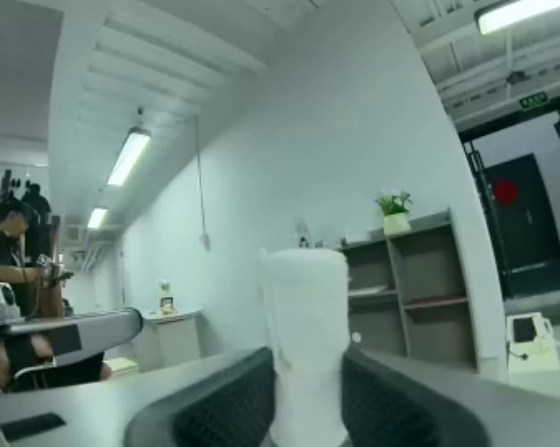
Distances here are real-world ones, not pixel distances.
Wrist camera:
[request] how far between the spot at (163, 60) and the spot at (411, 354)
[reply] about 8.0 ft
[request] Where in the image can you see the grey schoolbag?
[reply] not in this picture
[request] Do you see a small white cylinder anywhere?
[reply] yes
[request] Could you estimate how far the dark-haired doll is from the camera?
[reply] not in view
